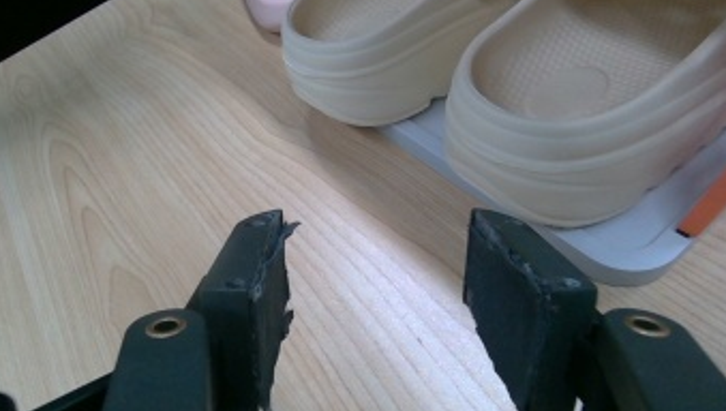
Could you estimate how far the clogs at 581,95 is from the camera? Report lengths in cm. 19.8 cm
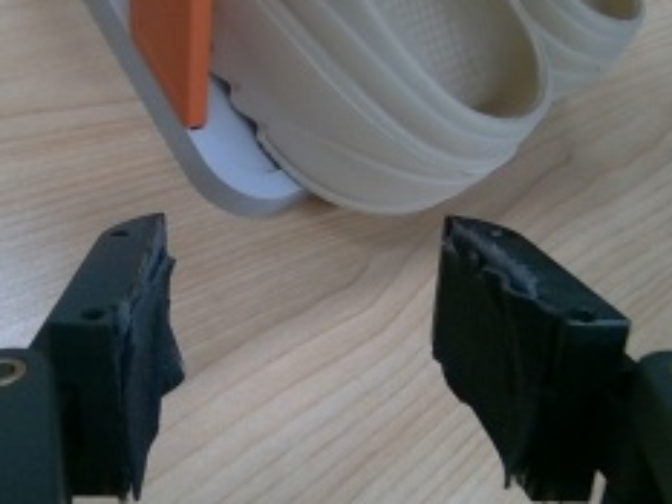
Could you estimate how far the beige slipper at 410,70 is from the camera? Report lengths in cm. 17.0 cm
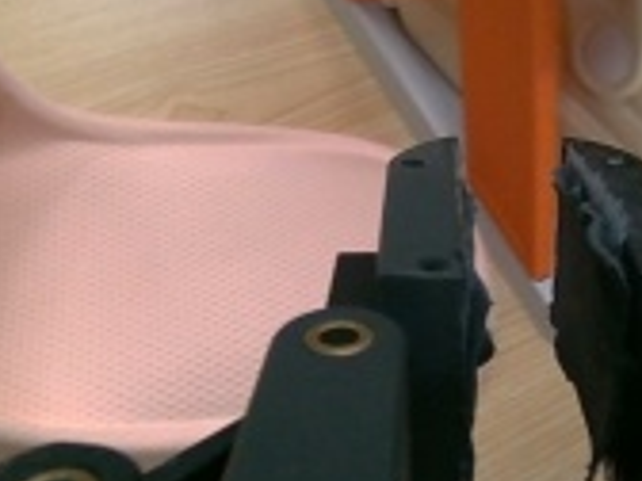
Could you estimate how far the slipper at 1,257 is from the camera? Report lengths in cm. 20.1 cm
